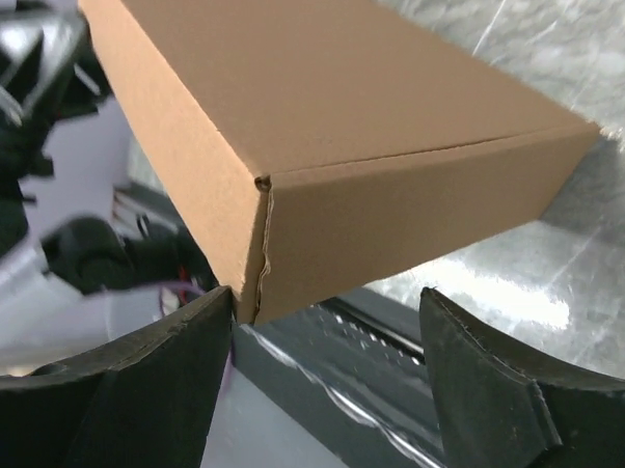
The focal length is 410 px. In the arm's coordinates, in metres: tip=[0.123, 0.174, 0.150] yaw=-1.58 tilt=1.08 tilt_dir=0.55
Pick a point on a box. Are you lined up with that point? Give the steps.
Box: at (330, 147)
Where the gripper would land if lowered straight down: (325, 297)
Offset right in the picture ≈ 0.023 m
Offset up in the picture ≈ 0.048 m
Picture right, in the arm's axes = (cos(yaw), sin(yaw)) = (cos(-1.58), sin(-1.58)) = (-0.009, -1.000)
Picture up, in the arm's axes = (-sin(yaw), cos(yaw)) = (1.000, -0.009)
Move = offset right × picture right + offset up × picture up = 0.023 × (-0.009, -1.000) + 0.048 × (1.000, -0.009) = (0.048, -0.023) m
Goal = tip + move = (0.123, 0.174) + (0.048, -0.023) = (0.171, 0.151) m
Distance to move = √(0.048² + (-0.023)²) = 0.053 m
Lined up (within 0.02 m)? 0.053 ≥ 0.02, so no
